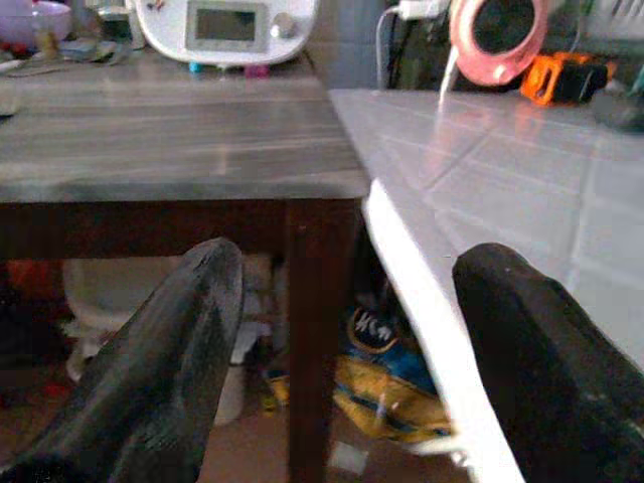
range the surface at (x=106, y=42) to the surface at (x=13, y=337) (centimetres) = 71.2
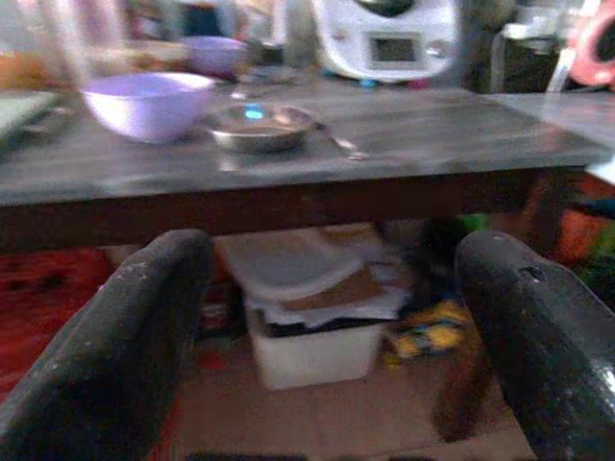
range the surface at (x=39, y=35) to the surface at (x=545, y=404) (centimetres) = 84.8
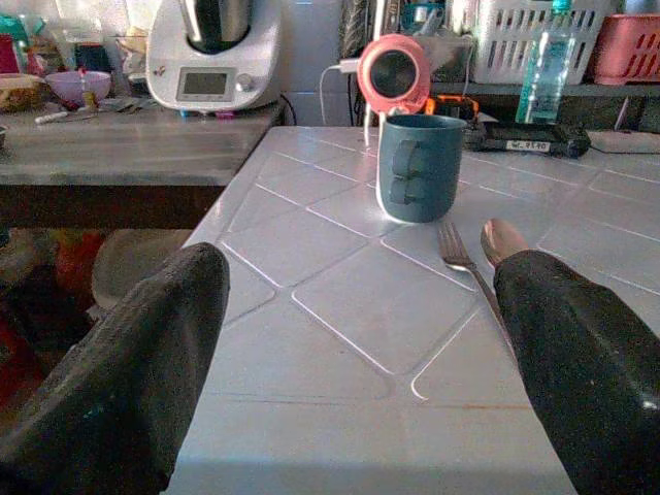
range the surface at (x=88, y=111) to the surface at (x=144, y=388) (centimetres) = 105.6
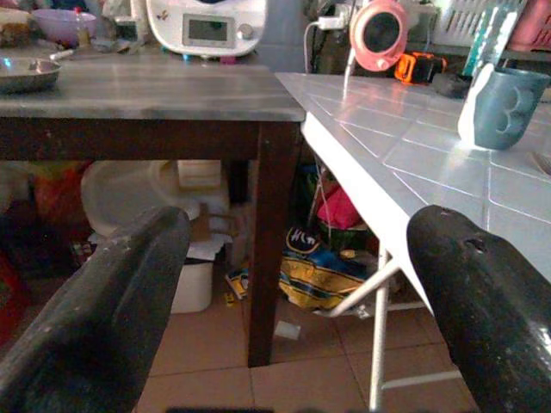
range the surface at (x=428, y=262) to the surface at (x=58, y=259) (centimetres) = 128.5
